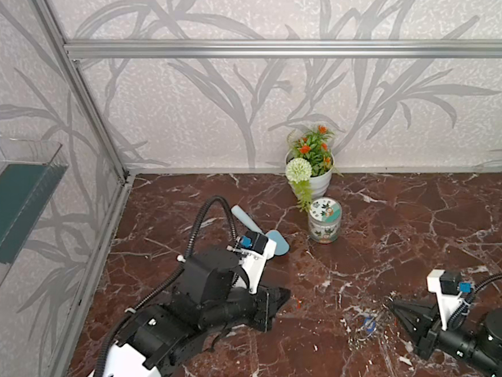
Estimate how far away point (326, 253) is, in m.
1.07
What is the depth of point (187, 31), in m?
0.96
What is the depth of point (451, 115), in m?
1.15
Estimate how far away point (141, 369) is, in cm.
48.0
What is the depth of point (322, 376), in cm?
86.7
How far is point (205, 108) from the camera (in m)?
1.12
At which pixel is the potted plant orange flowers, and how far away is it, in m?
(310, 161), 1.065 m
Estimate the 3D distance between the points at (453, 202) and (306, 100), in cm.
49.4
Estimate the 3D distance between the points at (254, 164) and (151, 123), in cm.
30.9
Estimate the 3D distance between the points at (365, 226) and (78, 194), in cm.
74.5
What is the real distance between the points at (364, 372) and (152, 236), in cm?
62.6
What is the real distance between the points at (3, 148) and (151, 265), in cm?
40.2
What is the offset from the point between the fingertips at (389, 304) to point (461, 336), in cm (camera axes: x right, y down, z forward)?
9.9, 3.2, -8.1
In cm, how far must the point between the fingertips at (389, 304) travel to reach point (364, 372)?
19.9
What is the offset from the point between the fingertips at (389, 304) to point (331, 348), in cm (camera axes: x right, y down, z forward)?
-9.5, 12.6, 14.3
